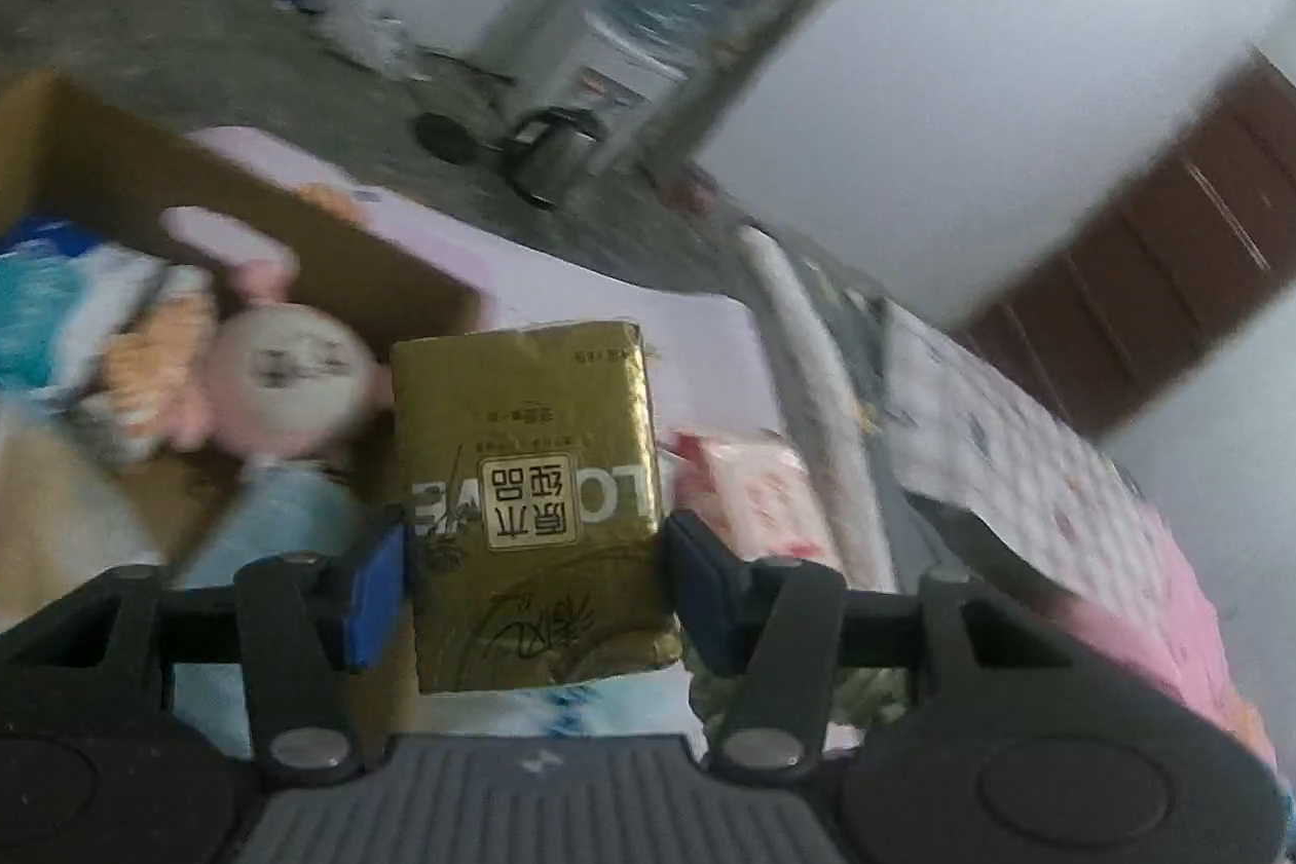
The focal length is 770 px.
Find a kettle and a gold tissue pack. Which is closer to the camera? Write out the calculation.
Kettle: at (550, 148), depth: about 157.7 cm
Gold tissue pack: at (527, 441), depth: about 13.0 cm
Comparison: 13.0 < 157.7
Answer: gold tissue pack
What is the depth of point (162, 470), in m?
0.364
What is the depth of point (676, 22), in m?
1.561
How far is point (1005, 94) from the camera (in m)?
2.011
